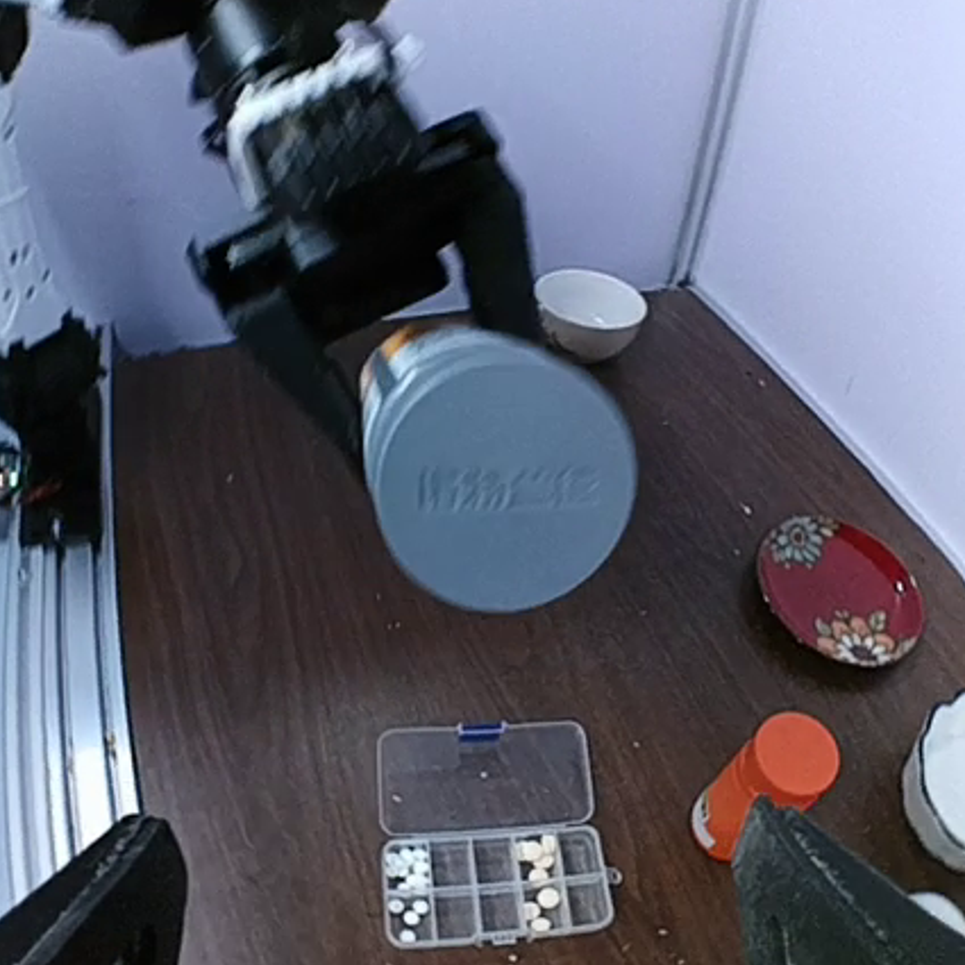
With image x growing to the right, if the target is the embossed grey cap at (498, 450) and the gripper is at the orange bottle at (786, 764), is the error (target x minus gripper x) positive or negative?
negative

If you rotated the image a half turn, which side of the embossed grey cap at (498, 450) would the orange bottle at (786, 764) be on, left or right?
left

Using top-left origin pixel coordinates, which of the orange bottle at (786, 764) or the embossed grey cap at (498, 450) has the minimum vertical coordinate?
the embossed grey cap

